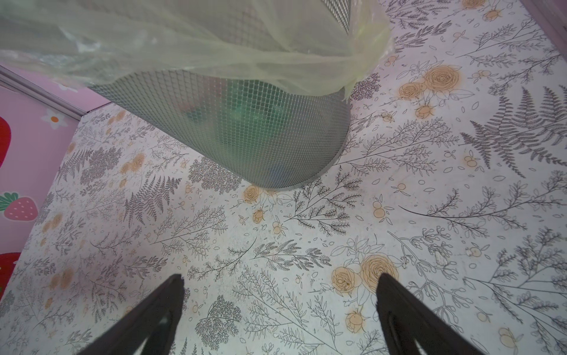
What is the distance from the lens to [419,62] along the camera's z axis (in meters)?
0.30

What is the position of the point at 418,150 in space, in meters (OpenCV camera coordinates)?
(0.181, -0.027, 0.260)

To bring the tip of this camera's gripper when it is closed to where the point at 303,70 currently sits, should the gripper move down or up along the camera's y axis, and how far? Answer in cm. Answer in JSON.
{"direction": "up", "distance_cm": 10.5}

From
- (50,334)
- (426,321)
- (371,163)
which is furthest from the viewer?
(50,334)

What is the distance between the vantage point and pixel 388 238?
0.24 metres

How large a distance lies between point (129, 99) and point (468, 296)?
33.0cm

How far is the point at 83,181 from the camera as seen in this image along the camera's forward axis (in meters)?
0.54

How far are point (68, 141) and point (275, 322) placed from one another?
35.90 inches

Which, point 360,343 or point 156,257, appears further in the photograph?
point 156,257

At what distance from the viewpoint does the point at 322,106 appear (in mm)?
185

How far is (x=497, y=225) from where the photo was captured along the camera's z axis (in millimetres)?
206

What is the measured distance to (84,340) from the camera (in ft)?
1.15

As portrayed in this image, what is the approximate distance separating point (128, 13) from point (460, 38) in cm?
41.5

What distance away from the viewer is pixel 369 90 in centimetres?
31.8

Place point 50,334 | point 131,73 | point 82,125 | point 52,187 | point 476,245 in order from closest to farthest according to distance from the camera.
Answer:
1. point 131,73
2. point 476,245
3. point 50,334
4. point 52,187
5. point 82,125

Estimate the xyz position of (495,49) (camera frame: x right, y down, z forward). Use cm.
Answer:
(29.3, -15.6, 26.9)

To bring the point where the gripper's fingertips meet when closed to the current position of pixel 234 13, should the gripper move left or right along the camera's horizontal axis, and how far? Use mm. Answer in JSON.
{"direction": "left", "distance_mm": 17}

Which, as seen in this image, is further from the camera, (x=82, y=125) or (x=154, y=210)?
(x=82, y=125)

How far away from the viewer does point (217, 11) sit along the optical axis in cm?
7.4

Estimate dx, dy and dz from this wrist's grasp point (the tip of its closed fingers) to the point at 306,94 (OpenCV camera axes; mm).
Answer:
(20, -105, 52)

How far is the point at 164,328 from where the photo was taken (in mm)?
82

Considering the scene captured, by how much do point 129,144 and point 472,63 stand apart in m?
0.71

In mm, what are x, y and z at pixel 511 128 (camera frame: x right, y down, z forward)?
(270, -49, 232)

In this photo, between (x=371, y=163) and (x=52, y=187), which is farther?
(x=52, y=187)

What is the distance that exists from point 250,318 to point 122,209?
369 millimetres

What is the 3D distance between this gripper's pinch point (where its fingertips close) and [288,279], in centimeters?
18.7

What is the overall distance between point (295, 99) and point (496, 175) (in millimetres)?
245
